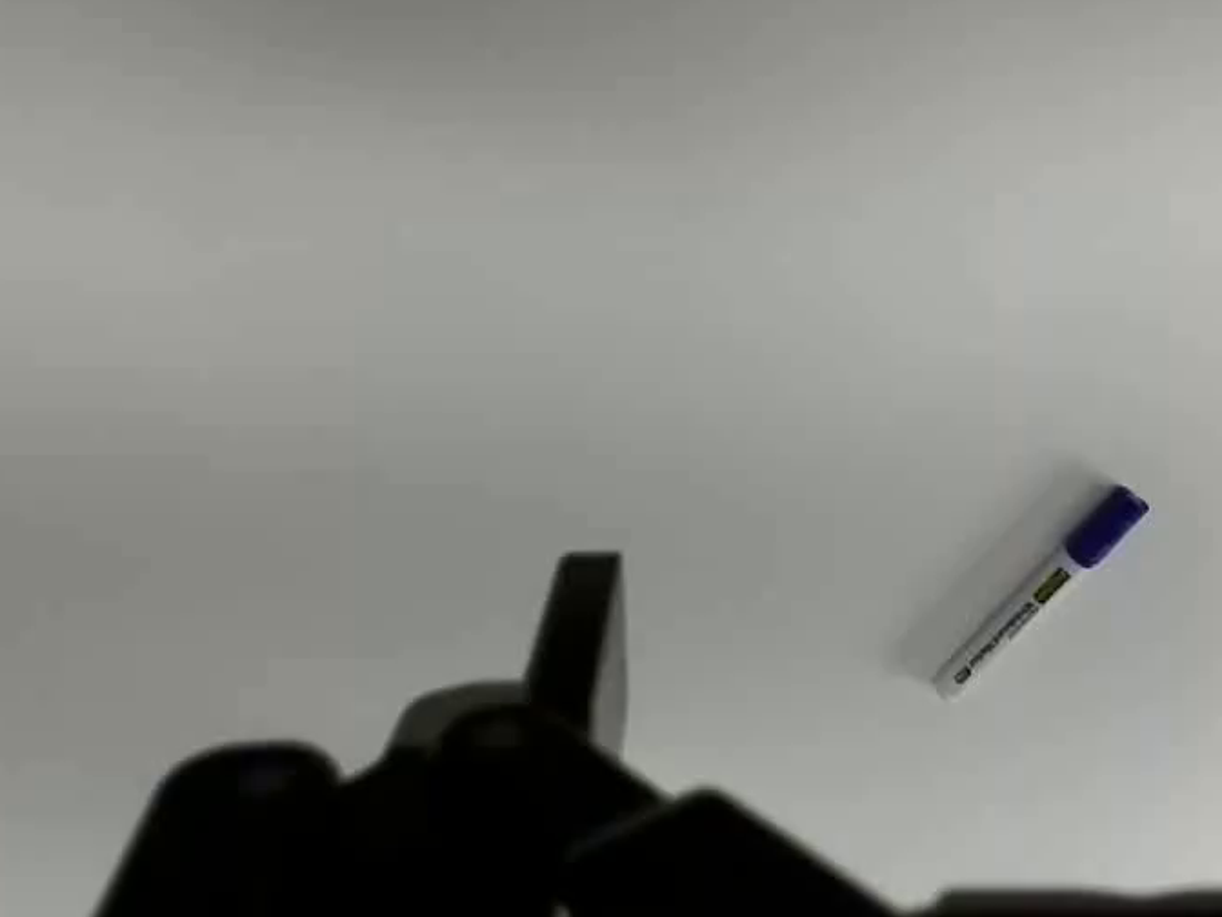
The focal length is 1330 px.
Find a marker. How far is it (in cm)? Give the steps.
Pixel: (1101, 528)
Opposite edges: (943, 696), (1135, 494)
Apparent size = √((1135 - 943)² + (696 - 494)²) = 279 px
Real size ≈ 13.1 cm
Depth = focal length × real size / apparent size = 1330 × 13.1 / 279 = 62.4 cm
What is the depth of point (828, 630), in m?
0.62
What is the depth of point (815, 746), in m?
0.65
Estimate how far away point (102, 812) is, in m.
0.62
